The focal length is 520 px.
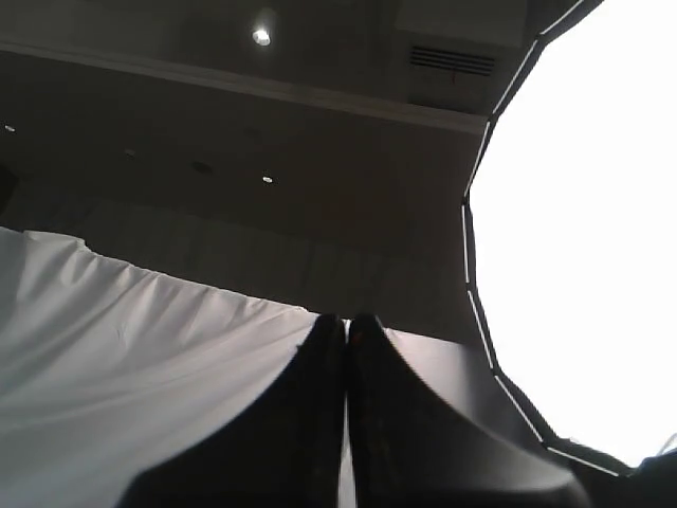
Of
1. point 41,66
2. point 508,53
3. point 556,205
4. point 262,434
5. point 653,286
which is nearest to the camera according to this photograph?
point 262,434

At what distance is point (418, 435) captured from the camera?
68 mm

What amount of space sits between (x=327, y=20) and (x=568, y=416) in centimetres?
333.7

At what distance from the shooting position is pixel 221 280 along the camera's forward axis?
5.288m

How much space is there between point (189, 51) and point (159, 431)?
11.829ft

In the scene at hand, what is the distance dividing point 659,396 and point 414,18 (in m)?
3.346

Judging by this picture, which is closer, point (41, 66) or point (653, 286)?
point (653, 286)

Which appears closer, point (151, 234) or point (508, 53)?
point (508, 53)

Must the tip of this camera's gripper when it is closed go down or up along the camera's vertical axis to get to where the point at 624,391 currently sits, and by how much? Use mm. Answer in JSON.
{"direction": "down", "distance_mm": 238}

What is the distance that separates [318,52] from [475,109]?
1.308 meters

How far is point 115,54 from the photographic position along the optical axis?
415.5cm

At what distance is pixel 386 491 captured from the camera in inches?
2.04

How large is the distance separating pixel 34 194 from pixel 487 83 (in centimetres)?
481.9

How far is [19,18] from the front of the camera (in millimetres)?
4278

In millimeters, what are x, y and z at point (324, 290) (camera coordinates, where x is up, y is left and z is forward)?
(-580, 141, 5273)

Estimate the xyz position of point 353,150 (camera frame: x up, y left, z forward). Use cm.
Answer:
(66.5, -12.6, 420.1)

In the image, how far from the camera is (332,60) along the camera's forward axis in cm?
403.2

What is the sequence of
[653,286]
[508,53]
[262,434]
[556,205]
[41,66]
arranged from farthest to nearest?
1. [41,66]
2. [508,53]
3. [556,205]
4. [653,286]
5. [262,434]

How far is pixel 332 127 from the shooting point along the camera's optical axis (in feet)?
13.204

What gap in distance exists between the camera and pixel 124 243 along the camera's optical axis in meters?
5.475

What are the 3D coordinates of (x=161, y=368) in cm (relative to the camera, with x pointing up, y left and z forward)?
(-35.0, 45.7, 135.6)

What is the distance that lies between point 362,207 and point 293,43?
1.583m

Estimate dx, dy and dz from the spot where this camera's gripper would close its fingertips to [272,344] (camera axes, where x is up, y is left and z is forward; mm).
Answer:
(-275, 184, 1330)

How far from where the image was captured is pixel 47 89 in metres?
4.455

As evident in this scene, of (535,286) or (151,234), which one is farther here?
(151,234)

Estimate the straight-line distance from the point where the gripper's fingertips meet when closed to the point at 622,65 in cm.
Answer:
92.3

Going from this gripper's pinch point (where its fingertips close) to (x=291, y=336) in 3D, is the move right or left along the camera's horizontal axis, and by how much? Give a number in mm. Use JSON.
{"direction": "left", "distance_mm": 134}
